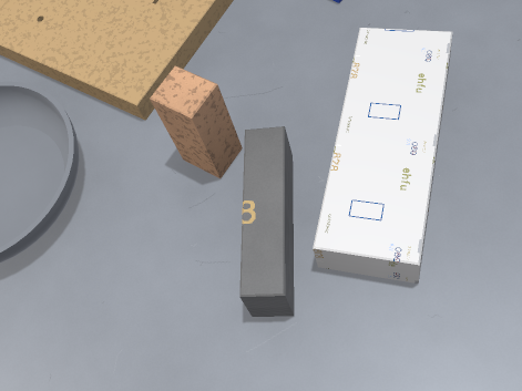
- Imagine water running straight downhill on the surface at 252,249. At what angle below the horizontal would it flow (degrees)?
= 0
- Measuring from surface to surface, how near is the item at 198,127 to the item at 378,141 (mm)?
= 56
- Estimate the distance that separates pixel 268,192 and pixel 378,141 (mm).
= 61
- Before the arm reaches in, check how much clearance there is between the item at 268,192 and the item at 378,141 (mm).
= 12
